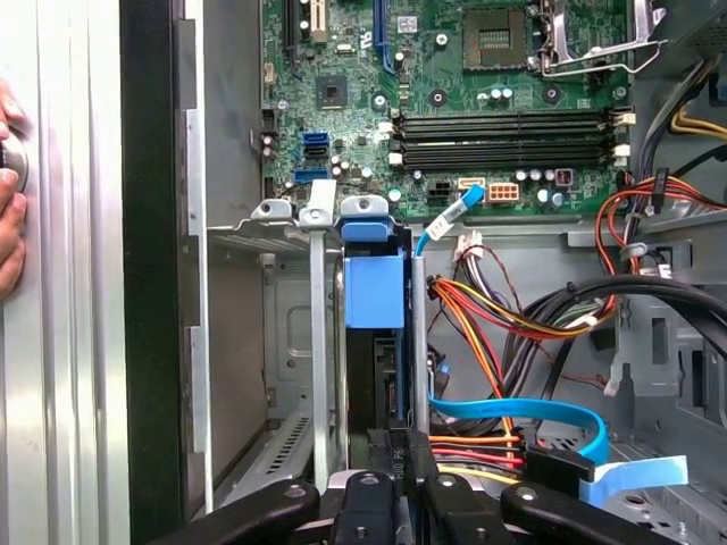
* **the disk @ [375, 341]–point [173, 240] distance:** 3.2 inches
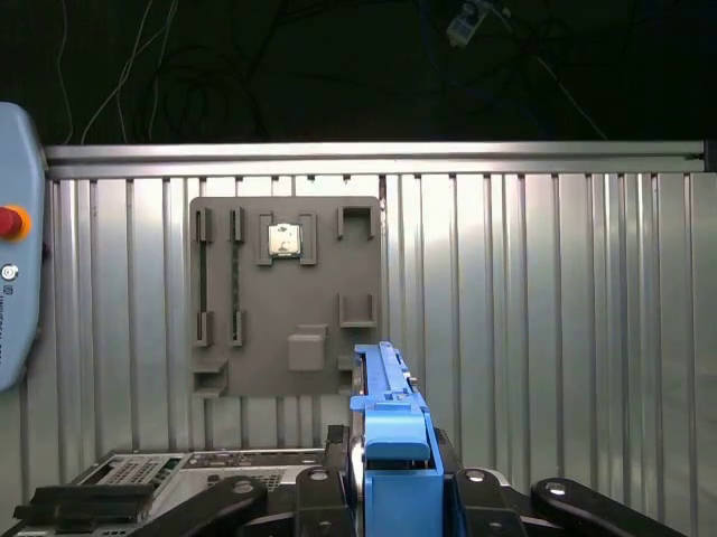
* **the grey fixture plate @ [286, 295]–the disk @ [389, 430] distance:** 14.7 inches
